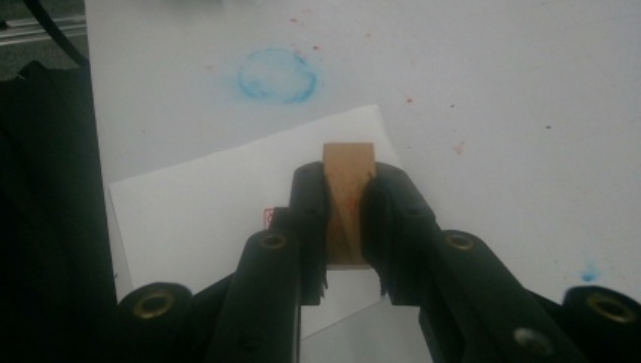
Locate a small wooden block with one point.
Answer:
(349, 171)

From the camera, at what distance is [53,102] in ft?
0.591

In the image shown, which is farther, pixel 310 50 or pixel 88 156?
pixel 310 50

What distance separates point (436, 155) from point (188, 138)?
143mm

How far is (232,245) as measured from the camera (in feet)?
0.522

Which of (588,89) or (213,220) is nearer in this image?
(213,220)

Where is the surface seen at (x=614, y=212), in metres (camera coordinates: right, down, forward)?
(0.175, 0.019, 0.193)

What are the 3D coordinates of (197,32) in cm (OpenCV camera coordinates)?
(-8.0, -9.7, 21.3)

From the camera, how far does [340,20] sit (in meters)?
0.235

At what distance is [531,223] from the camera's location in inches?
7.24

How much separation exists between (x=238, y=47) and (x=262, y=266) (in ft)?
0.607

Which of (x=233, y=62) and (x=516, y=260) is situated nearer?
(x=516, y=260)

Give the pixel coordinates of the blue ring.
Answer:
(277, 76)

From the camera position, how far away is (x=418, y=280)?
3.08 inches

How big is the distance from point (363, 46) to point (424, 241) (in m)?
0.185

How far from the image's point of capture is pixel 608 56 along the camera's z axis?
0.830ft

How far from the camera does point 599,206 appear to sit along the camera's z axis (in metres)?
0.194

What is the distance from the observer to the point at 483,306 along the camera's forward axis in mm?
54

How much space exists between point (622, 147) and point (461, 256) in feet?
0.751

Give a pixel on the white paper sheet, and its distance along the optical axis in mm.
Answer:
(203,204), 166 mm
